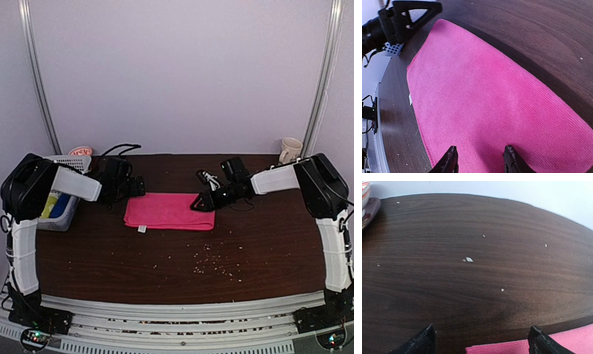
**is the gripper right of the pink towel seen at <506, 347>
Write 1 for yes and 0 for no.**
0

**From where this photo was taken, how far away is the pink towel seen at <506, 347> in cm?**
10.7 centimeters.

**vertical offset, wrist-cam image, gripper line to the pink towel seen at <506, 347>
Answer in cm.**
3.0 centimeters down.

